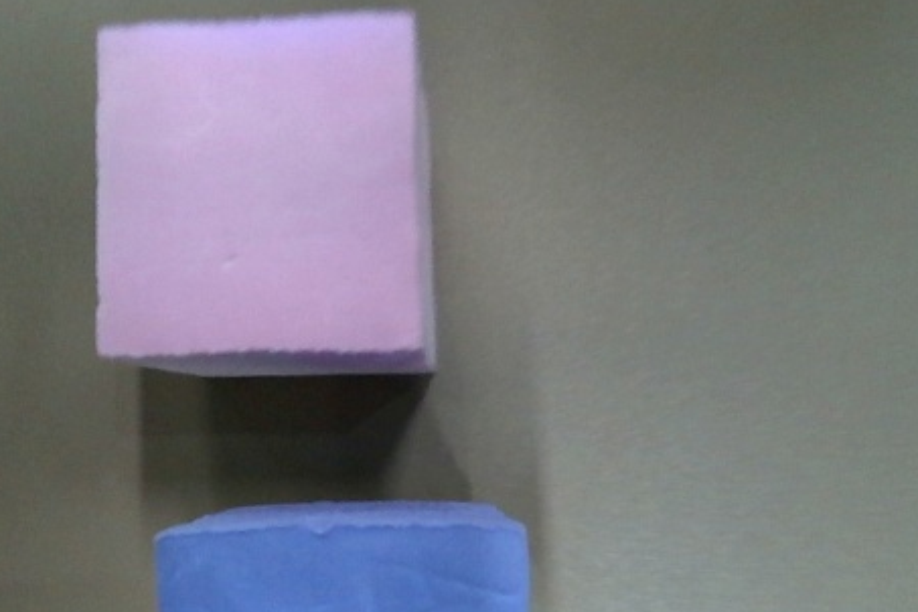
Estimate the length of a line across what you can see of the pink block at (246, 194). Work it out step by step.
True size ≈ 5.8 cm
Opposite edges: (97, 197), (425, 191)
Size in the image = √((425 − 97)² + (197 − 191)²) = 328 px
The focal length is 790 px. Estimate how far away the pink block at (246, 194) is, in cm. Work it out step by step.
Depth = focal length × true size ÷ size in the image = 790 × 5.8 ÷ 328 = 14.0 cm
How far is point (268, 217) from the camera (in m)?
0.135
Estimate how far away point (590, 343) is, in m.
0.191
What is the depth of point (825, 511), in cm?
18.4
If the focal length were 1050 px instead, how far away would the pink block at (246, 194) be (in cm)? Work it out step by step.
Depth = focal length × true size ÷ size in the image = 1050 × 5.8 ÷ 328 = 18.6 cm
